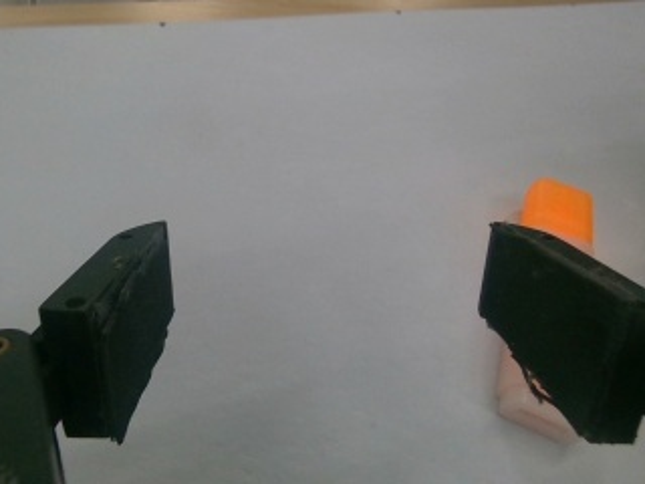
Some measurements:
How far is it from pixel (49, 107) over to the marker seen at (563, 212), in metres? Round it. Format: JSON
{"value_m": 0.26}
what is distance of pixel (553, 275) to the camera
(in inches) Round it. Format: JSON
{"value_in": 3}
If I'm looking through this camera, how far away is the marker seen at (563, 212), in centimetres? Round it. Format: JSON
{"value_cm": 19}
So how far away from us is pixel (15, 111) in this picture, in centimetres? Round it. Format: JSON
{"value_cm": 21}
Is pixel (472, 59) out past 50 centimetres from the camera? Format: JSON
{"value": false}
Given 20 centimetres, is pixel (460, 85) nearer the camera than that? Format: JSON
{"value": false}
